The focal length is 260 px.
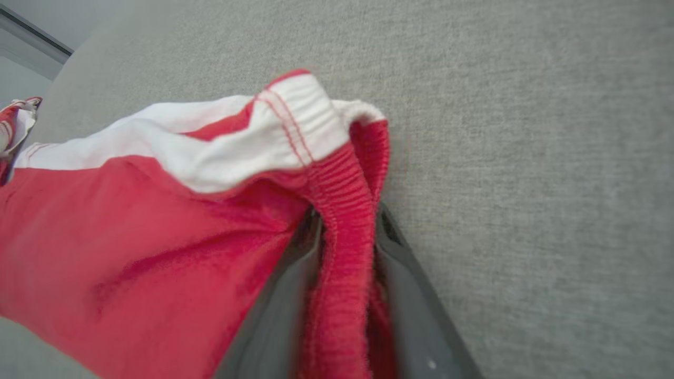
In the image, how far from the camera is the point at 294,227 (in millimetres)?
97

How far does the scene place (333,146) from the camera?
3.15 inches

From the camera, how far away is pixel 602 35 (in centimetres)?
8.7

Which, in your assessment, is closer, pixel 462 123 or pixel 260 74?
pixel 462 123

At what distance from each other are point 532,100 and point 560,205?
0.038 meters

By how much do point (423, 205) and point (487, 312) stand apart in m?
0.038

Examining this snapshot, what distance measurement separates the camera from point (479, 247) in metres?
0.082

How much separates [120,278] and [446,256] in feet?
0.443

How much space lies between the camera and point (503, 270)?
7.8cm

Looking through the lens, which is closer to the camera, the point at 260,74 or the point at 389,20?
the point at 389,20

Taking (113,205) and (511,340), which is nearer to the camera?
(511,340)

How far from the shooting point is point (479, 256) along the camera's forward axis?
0.082 m

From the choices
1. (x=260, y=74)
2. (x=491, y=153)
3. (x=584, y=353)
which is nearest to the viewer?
(x=584, y=353)

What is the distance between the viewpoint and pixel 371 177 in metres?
0.093

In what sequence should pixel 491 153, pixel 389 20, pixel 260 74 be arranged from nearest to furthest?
pixel 491 153, pixel 389 20, pixel 260 74

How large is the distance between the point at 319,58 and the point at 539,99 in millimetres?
100

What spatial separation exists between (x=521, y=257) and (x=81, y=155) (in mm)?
249

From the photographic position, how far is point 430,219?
0.090m

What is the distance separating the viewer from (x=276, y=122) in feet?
0.258

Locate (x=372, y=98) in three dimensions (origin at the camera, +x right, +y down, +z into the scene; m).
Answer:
(0.016, -0.040, 0.114)

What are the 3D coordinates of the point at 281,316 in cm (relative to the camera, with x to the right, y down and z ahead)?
(-1.3, 3.0, 6.1)

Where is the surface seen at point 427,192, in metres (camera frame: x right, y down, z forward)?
(0.033, 0.001, 0.093)

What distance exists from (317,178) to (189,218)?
6.2cm
